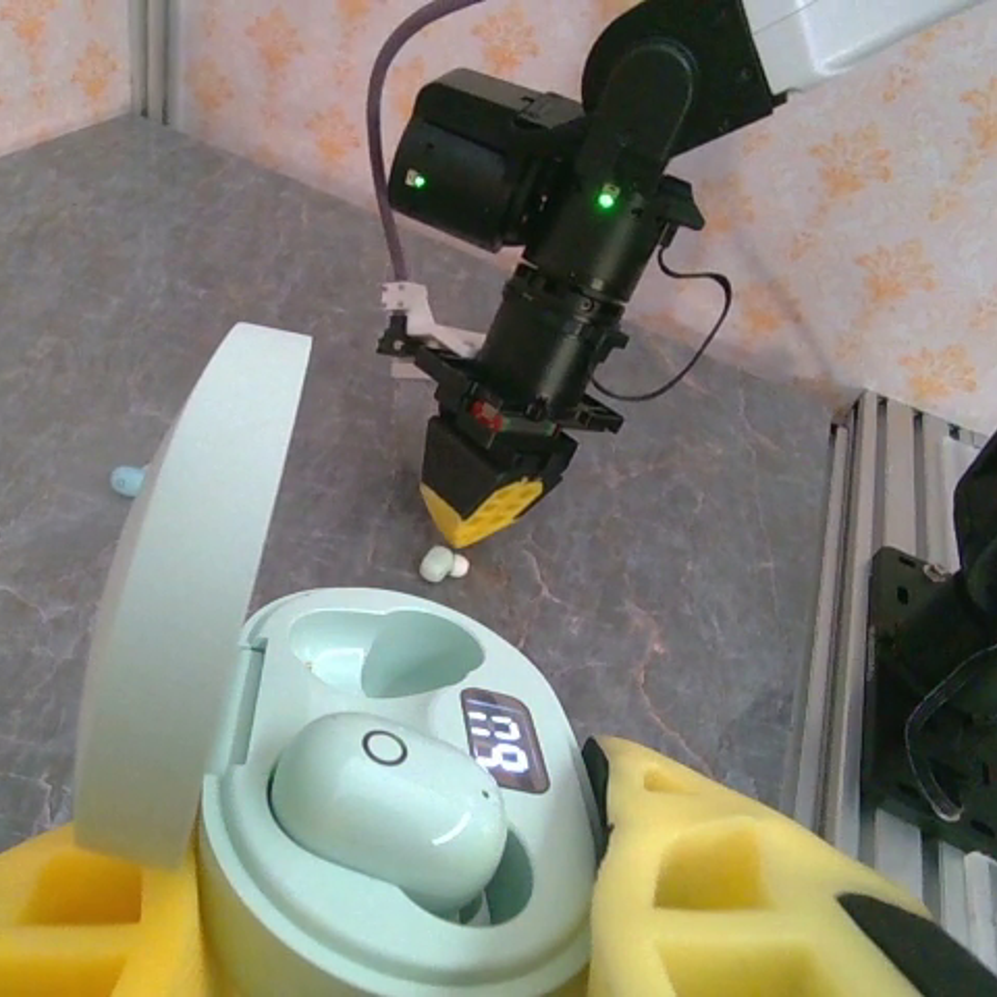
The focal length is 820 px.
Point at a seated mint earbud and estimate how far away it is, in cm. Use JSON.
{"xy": [379, 798], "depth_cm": 6.7}
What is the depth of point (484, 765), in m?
0.082
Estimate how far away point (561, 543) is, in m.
0.482
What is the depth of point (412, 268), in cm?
68.6
